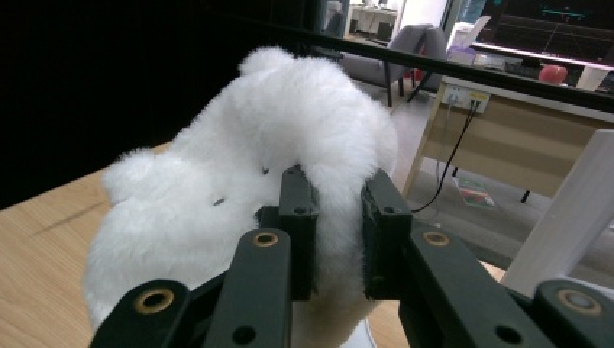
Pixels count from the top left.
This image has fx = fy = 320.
how far between the spot at (304, 18) and the spot at (536, 203)
In m, please.
1.72 m
How far from the spot at (597, 274) is the spot at (448, 213) (m)?
0.66 m
Where along the depth axis is the spot at (597, 274), counting from the camera (m)?
1.41 m
